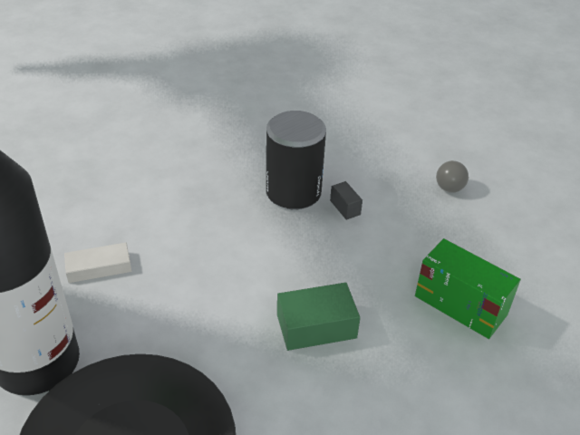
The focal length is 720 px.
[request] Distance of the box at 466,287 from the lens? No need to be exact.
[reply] The depth is 30 inches.
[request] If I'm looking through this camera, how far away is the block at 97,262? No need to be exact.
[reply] 33 inches or so.
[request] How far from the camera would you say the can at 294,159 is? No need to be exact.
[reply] Approximately 35 inches.
